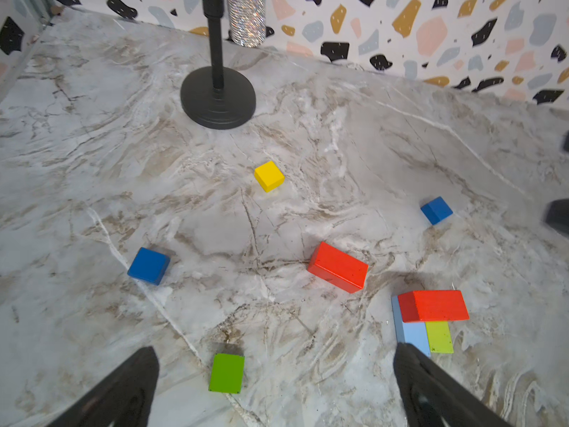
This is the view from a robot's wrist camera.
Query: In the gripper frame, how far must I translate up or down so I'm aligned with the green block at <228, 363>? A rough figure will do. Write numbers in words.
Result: thirteen centimetres down
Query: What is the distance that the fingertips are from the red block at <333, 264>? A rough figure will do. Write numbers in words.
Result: nineteen centimetres
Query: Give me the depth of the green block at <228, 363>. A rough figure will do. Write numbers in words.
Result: twenty-three centimetres
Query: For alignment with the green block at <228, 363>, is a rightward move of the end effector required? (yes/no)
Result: no
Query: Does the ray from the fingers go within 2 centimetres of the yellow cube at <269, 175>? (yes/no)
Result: yes
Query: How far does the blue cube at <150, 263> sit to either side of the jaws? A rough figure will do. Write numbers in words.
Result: thirteen centimetres left
